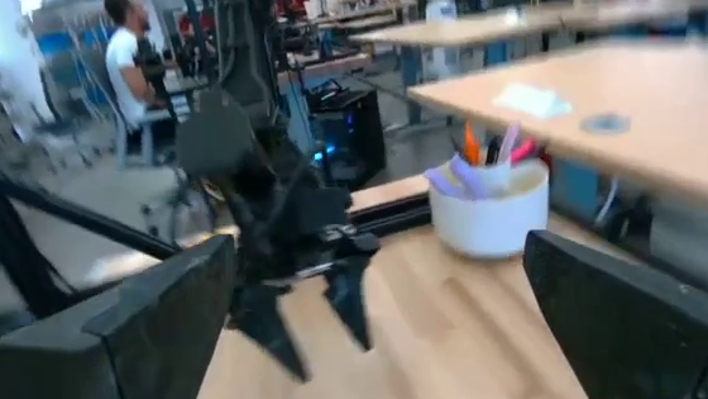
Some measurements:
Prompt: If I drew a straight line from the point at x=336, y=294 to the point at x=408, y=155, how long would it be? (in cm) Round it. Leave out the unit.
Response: 271

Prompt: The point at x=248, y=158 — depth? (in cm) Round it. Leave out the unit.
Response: 32

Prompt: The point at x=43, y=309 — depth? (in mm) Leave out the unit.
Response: 556

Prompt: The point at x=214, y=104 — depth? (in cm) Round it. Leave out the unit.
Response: 33

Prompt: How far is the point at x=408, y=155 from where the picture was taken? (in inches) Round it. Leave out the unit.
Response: 119

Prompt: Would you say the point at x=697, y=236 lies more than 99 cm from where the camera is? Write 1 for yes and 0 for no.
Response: 0

